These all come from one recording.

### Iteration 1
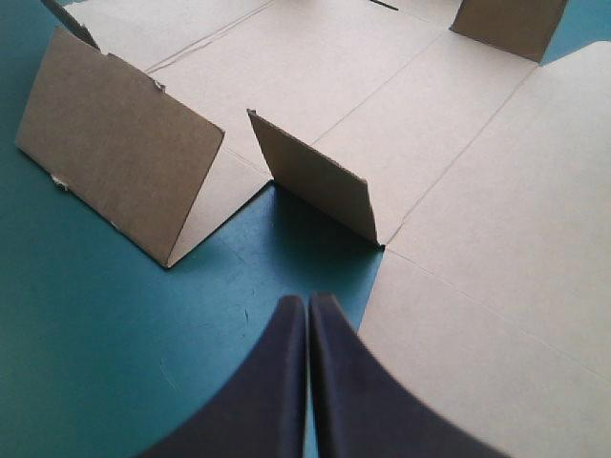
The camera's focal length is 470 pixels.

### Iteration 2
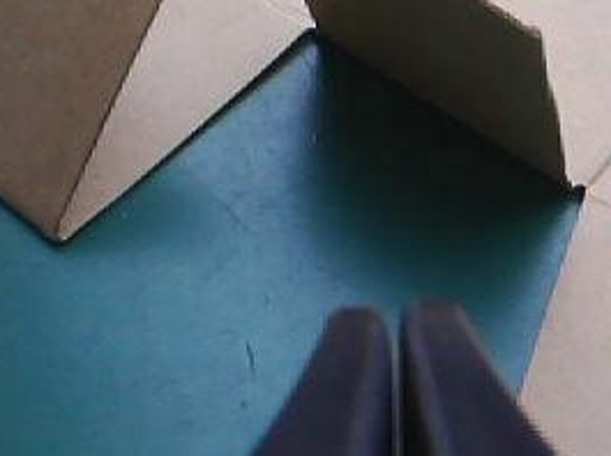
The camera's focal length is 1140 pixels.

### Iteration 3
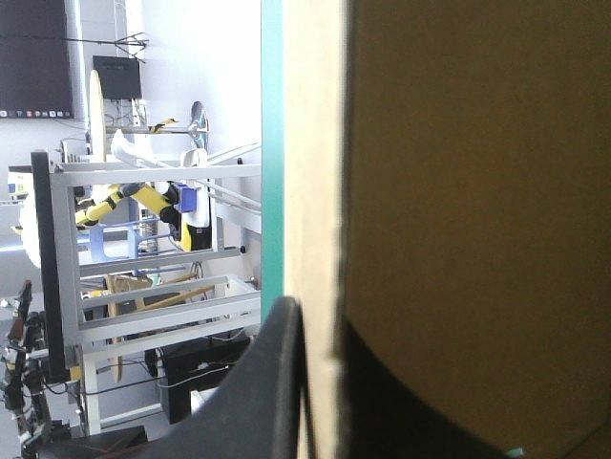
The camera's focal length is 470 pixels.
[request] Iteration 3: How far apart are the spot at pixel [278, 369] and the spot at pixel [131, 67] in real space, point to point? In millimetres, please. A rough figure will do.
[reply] roughly 4684 mm
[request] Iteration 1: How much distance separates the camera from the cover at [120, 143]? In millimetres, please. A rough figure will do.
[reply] Close to 327 mm.
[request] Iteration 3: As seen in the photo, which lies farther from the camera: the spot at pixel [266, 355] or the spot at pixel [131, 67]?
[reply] The spot at pixel [131, 67] is more distant.
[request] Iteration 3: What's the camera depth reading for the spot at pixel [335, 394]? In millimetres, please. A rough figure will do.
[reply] The spot at pixel [335, 394] sits about 75 mm away.
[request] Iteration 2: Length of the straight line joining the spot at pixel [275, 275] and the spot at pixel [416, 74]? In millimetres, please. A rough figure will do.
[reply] Roughly 73 mm in a straight line.
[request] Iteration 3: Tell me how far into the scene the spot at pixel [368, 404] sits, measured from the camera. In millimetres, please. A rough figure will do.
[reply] Roughly 71 mm.
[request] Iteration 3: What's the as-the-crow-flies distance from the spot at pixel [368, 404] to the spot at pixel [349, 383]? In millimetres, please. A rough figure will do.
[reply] Just about 7 mm.
